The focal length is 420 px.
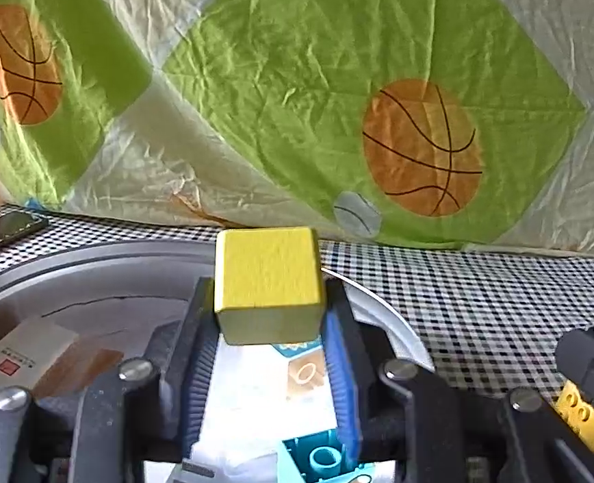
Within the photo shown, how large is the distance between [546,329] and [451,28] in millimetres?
335

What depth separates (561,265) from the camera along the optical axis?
1.613 ft

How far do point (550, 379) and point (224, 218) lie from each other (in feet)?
1.333

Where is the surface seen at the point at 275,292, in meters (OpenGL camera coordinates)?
(-0.005, -0.013, -0.107)

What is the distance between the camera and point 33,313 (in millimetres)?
255

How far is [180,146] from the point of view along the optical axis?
1.571 ft

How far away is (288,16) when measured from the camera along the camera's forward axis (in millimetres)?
404

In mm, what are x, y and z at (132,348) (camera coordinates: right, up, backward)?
(-115, -79, -276)

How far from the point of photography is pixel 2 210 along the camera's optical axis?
495mm

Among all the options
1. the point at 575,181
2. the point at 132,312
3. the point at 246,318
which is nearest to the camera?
the point at 246,318

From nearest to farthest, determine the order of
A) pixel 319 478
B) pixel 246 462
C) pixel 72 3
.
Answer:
1. pixel 319 478
2. pixel 246 462
3. pixel 72 3

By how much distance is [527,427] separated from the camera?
62 mm

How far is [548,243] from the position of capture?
0.509 metres

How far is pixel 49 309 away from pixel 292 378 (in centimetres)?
18.9

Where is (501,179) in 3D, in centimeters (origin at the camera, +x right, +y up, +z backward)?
(25.3, 6.9, -46.9)

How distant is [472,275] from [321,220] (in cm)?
19.7

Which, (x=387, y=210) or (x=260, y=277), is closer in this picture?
(x=260, y=277)

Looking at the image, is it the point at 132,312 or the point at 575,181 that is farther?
the point at 575,181

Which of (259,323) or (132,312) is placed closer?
(259,323)

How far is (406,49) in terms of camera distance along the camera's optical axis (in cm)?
41.4

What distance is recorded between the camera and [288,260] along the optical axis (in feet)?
0.366

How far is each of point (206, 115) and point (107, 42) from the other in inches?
6.21

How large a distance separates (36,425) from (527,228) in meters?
0.564
